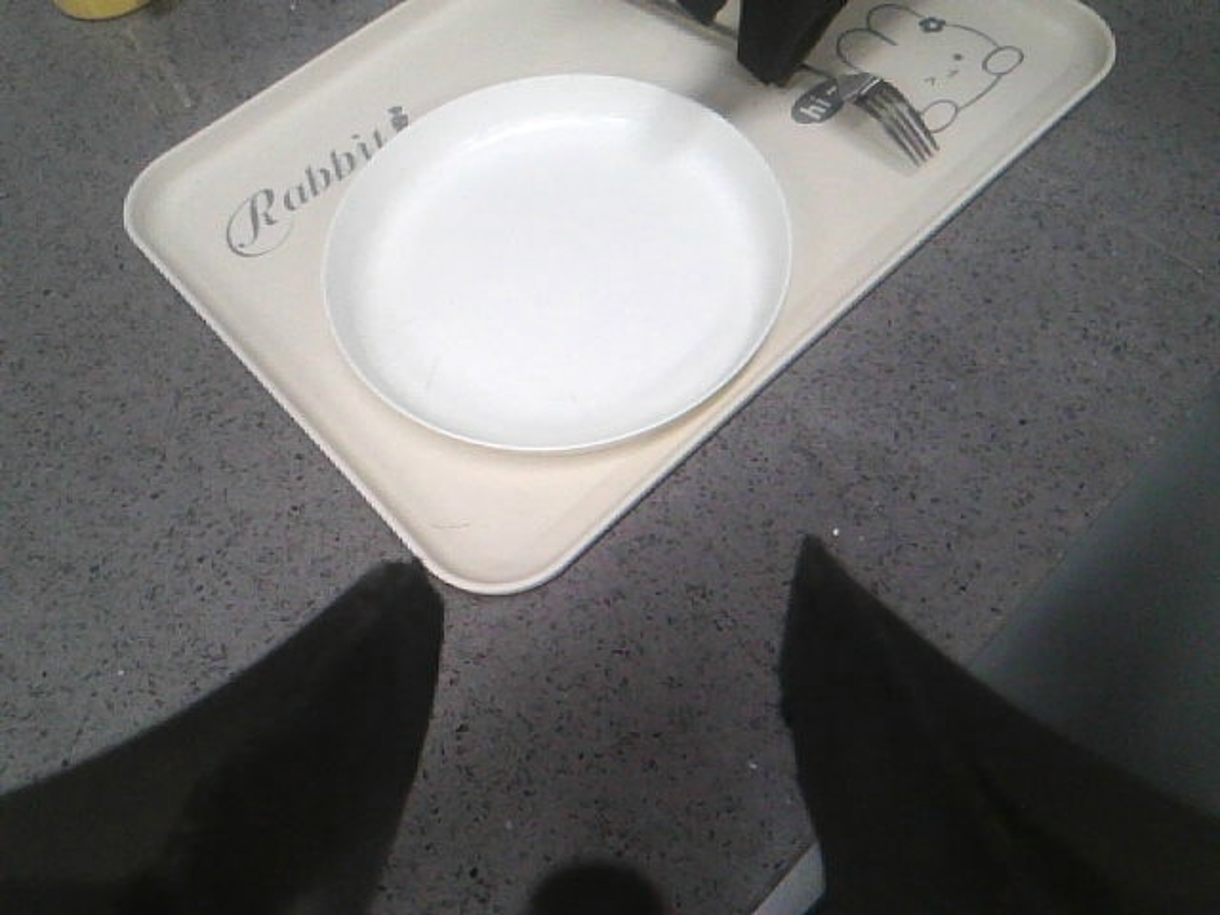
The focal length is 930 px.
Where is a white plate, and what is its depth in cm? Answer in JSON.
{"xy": [557, 262], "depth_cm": 38.3}
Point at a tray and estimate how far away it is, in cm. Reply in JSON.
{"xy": [231, 214], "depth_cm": 41.2}
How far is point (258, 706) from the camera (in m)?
0.08
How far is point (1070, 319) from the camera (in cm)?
35.9
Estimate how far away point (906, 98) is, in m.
0.42
